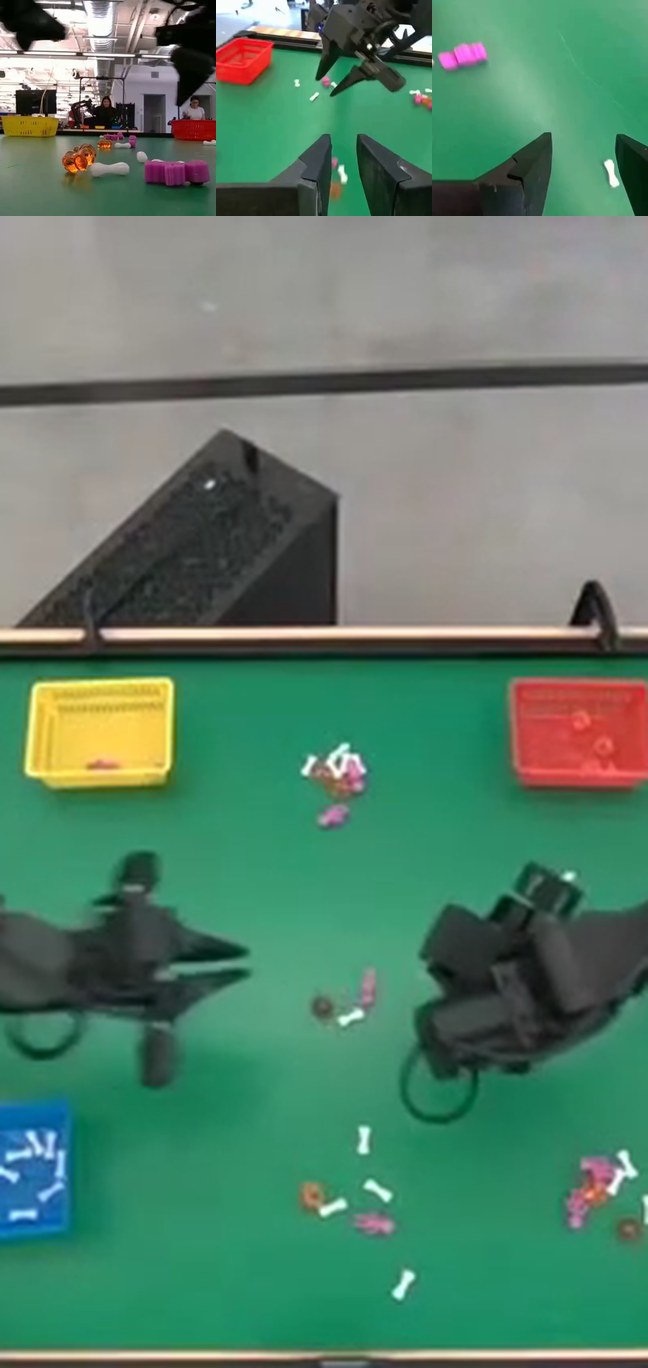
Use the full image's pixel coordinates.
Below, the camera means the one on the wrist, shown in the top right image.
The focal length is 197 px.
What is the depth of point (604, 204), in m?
0.195
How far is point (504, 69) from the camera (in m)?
0.177
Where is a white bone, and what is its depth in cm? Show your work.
Location: (611, 172)
Opposite edges: (607, 159), (616, 187)
Apparent size = √((616 − 607)² + (187 − 159)²) = 29 px
Actual size ≈ 3.1 cm
Distance from the camera = focal length × actual size / apparent size = 197 × 3.1 / 29 = 21.1 cm
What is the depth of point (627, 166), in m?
0.089
